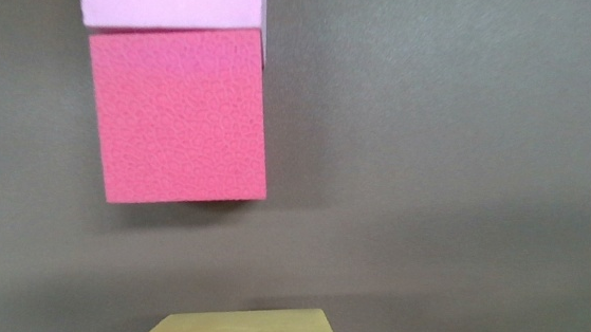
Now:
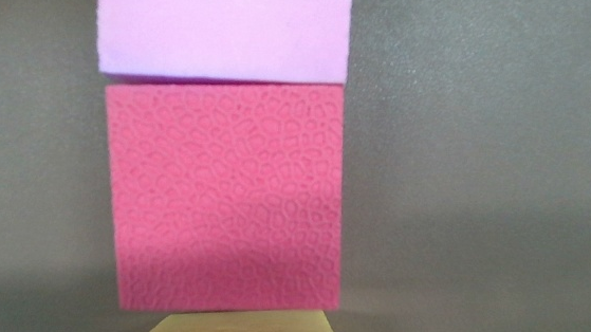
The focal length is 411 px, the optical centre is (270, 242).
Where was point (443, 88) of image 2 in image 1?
[364, 37]
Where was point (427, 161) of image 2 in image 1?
[354, 98]
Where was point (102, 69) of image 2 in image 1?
[85, 23]
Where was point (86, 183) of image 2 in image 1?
[82, 124]
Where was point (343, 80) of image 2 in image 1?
[259, 25]
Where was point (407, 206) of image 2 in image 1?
[339, 136]
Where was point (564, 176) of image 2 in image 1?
[467, 107]
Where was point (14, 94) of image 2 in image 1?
[22, 54]
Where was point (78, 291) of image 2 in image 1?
[79, 212]
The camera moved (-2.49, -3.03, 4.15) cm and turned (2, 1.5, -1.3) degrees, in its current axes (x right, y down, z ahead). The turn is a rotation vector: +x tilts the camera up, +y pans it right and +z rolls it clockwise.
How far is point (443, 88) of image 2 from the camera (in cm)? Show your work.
In image 1: (364, 37)
Lens distortion: small
Without the rotation = (364, 37) rotated by (-2, -1.5, 1.3) degrees = (356, 58)
Disparity in x = 356 - 443 = -87 px
Pixels from centre = 356 - 270 = 86 px
Depth = (focal length * move right - pixels from centre * move ahead) / disparity = (411 * (-2.49) - 86 * 4.15) / (-87) = (-1023.39 - 356.9) / (-87) = -1380.29 / (-87) = 15.9 cm
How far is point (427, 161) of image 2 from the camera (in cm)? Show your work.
In image 1: (354, 98)
Lens distortion: small
Without the rotation = (354, 98) rotated by (-2, -1.5, 1.3) degrees = (345, 116)
Disparity in x = 345 - 427 = -82 px
Pixels from centre = 345 - 270 = 75 px
Depth = (focal length * move right - pixels from centre * move ahead) / disparity = (411 * (-2.49) - 75 * 4.15) / (-82) = (-1023.39 - 311.25) / (-82) = -1334.64 / (-82) = 16.3 cm
